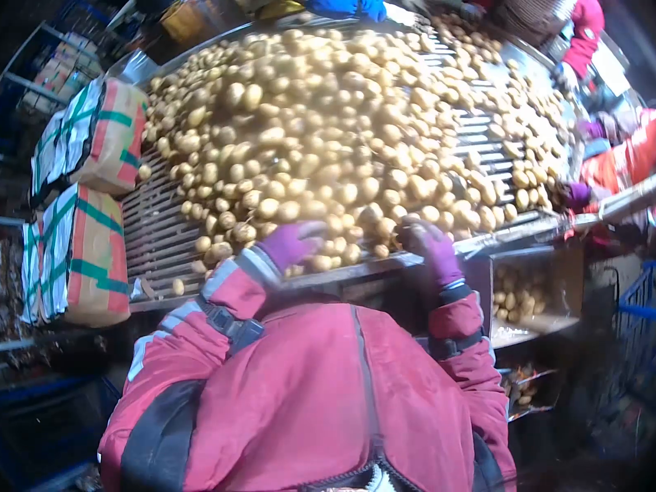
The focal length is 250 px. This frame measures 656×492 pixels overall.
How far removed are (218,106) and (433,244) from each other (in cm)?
65.0

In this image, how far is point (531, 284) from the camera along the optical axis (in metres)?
0.647

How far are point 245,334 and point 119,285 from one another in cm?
55.6

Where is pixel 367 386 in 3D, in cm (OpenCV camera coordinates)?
(3.6, 12.2, 19.5)

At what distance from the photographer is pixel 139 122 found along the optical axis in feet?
2.024

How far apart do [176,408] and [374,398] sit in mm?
173

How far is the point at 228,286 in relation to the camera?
346 millimetres

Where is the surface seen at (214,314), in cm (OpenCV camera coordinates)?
(-16.9, 10.2, 34.1)

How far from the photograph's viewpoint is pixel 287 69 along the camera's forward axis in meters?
0.463

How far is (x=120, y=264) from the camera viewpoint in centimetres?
59.0

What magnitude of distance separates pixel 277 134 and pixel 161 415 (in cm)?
53.1

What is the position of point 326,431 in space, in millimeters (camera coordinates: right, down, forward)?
(1, 130, 143)

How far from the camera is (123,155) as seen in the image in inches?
22.58

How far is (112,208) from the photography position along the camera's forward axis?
0.588 meters

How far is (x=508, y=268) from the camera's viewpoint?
0.687 m

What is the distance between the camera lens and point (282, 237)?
1.360 ft
